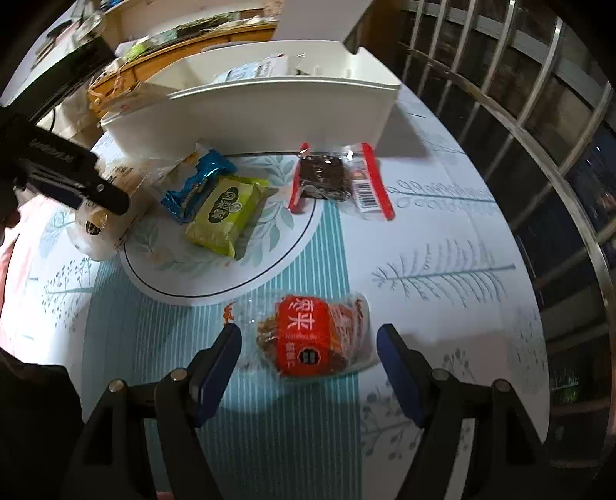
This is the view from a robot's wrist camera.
Input: The blue pack at (196, 185) — depth? [centimetres] No need to be exact. Leave out the unit.
Output: 18
Input: What is the direct line distance between the surface at (461, 268) and the blue pack at (196, 185)? [centimetres] No need to be exact. Leave out the unit.
Output: 24
Input: I'd like the distance from the camera to the white bin at (270, 115). [centimetres] No need to be exact. Leave out the unit.
Output: 18
Input: I'd like the distance from the camera to the red-labelled snack pack at (312, 339). [centimetres] No need to be exact. Leave out the unit.
Output: 12
Input: How far are the red-labelled snack pack at (312, 339) and the red-edged dark snack at (327, 177) from each other? [centimetres] No need to be exact. Leave out the unit.
Output: 14
Input: I need to know: is the tree-print cloth at (443, 269) over 9 centimeters from the camera? Write 1 for yes and 0 for no.
Output: 1
Input: How much distance separates the camera from the green pack at (227, 210)? [centimetres] No need to be exact. Leave out the unit.
Output: 18
Input: So how far is the white bin at (270, 115) from the tree-print cloth at (443, 269)? [centimetres] No need to be exact. Leave out the unit.
Output: 20
